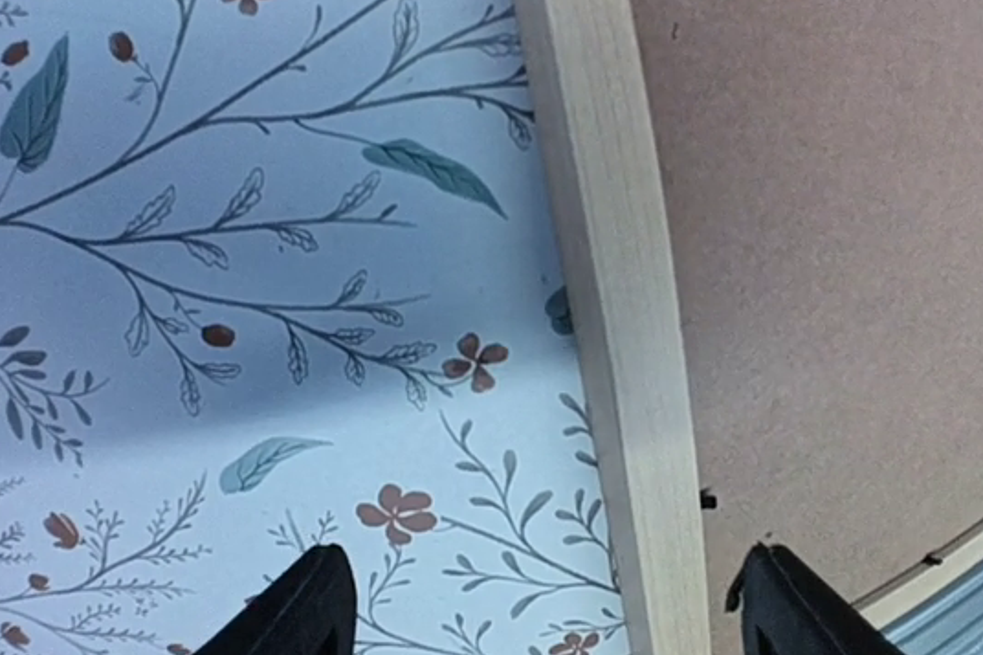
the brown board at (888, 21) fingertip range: 6 in
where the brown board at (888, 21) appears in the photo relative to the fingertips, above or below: above
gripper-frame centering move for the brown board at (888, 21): right 4 in; up 3 in
